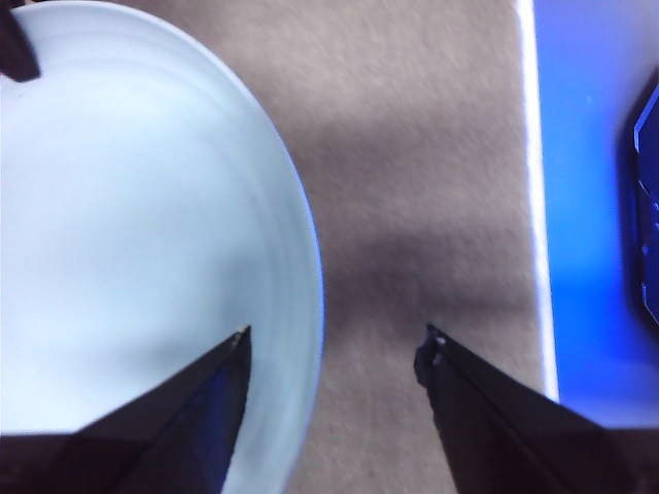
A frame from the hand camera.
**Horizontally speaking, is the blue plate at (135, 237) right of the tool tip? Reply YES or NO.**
NO

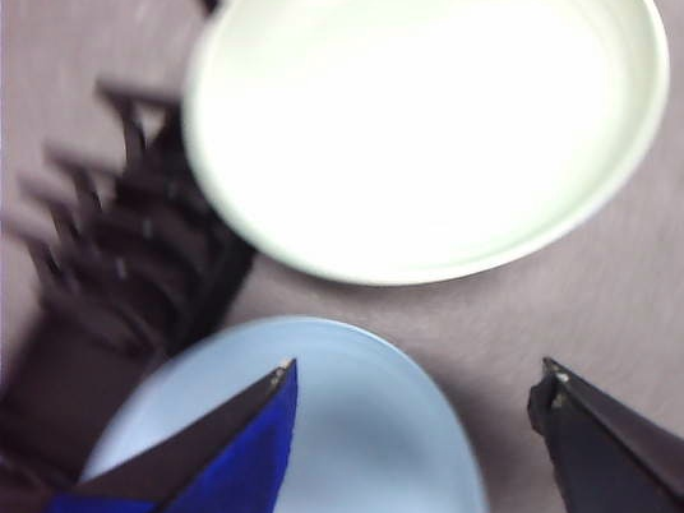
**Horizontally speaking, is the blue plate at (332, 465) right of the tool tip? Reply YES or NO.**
NO

